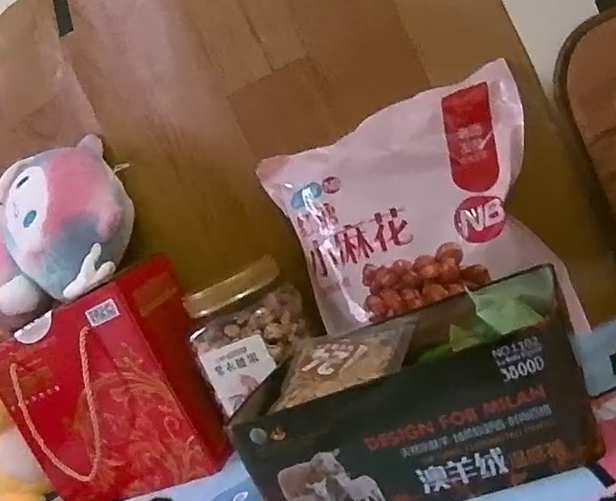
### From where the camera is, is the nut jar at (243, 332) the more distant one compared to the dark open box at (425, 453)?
yes

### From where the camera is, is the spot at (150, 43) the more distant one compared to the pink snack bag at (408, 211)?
yes

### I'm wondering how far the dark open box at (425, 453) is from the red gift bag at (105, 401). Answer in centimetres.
34.1 cm

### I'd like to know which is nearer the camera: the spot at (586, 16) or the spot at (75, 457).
the spot at (586, 16)

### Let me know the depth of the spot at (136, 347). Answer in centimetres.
53.5 cm

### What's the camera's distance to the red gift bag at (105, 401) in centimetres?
55.6 cm

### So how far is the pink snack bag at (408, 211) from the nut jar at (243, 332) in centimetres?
16.3 cm

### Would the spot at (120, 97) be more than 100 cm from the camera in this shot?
no

